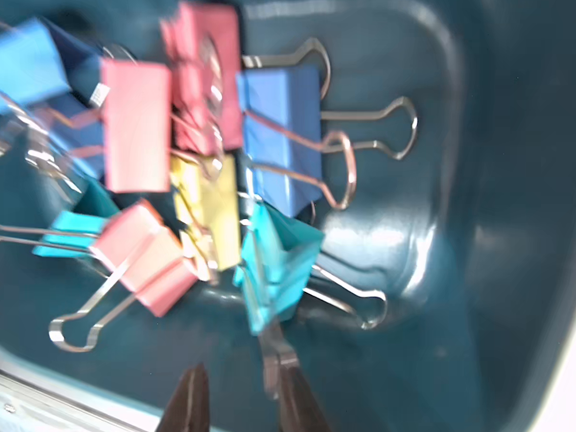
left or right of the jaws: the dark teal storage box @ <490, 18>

Right

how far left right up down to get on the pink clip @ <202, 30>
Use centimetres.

2.0cm left; 8.8cm up

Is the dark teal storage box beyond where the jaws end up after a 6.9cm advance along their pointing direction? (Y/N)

N

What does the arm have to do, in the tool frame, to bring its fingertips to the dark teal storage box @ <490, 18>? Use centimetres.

7.1cm right; 9.1cm up; 4.7cm forward

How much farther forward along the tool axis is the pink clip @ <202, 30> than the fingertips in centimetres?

8.1cm

